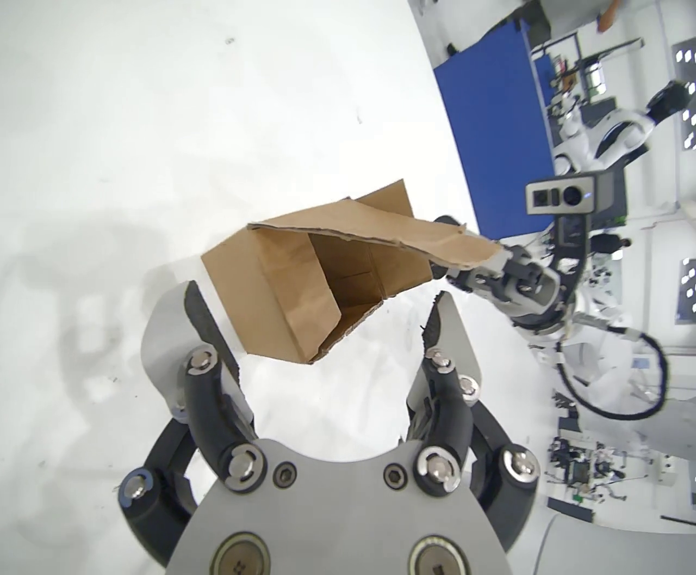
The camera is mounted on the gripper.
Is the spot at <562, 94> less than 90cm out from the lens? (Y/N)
N

